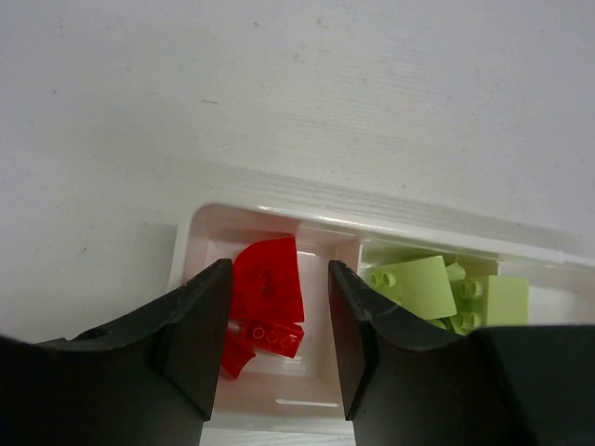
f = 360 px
(1) Which is nearest the camera out of the spot at pixel x=29, y=103 and the white tray at x=280, y=216?
Solution: The white tray at x=280, y=216
(2) Camera-to-spot at pixel x=550, y=224 range?
Solution: 27.4cm
(3) Range to the spot at pixel x=260, y=181?
Solution: 22.9cm
(4) Let me know the depth of the spot at pixel x=10, y=245.
Solution: 19.4cm
(5) How far apart are the white tray at x=280, y=216 and the spot at pixel x=107, y=32 in real space, point to point?
Solution: 16.7cm
(6) I need the actual distance from the spot at pixel x=260, y=181 to the spot at pixel x=59, y=234, not the on-screen one.
Solution: 11.7cm
(7) I want to know how far the spot at pixel x=107, y=32 is from the camera.
Solution: 22.1cm
